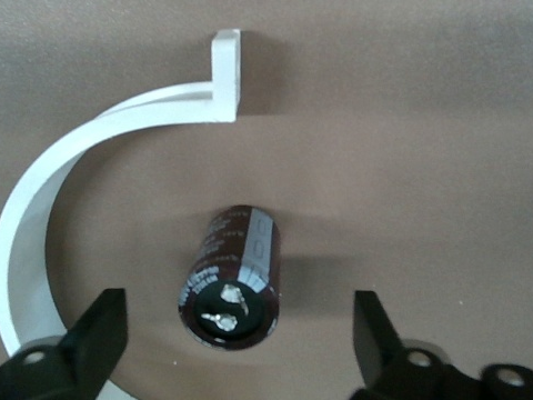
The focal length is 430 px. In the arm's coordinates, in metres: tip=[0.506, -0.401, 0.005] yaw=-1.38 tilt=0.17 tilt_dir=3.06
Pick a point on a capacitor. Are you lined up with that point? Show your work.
Capacitor: at (231, 275)
Going straight down, the gripper lands at: (242, 301)
Gap right in the image ≈ 0.003 m
Gap up in the image ≈ 0.038 m
Image right, in the arm's axes = (cos(yaw), sin(yaw)) = (cos(-1.38), sin(-1.38)) = (0.190, -0.982)
Image up, in the arm's axes = (-sin(yaw), cos(yaw)) = (0.982, 0.190)
Move = gap right × image right + gap up × image up = 0.003 × (0.190, -0.982) + 0.038 × (0.982, 0.190) = (0.038, 0.004) m
Target = tip + move = (0.506, -0.401) + (0.038, 0.004) = (0.544, -0.397) m
Distance to move = √(0.038² + 0.004²) = 0.038 m
Lined up (within 0.02 m)? 0.038 ≥ 0.02, so no
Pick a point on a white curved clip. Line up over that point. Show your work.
White curved clip: at (27, 235)
Going straight down, the gripper lands at: (242, 301)
Gap right in the image ≈ -0.074 m
Gap up in the image ≈ 0.038 m
Image right, in the arm's axes = (cos(yaw), sin(yaw)) = (cos(-1.38), sin(-1.38)) = (0.190, -0.982)
Image up, in the arm's axes = (-sin(yaw), cos(yaw)) = (0.982, 0.190)
Move = gap right × image right + gap up × image up = -0.074 × (0.190, -0.982) + 0.038 × (0.982, 0.190) = (0.023, 0.080) m
Target = tip + move = (0.506, -0.401) + (0.023, 0.080) = (0.529, -0.321) m
Distance to move = √(0.023² + 0.080²) = 0.083 m
Already lined up (within 0.02 m)? 0.083 ≥ 0.02, so no
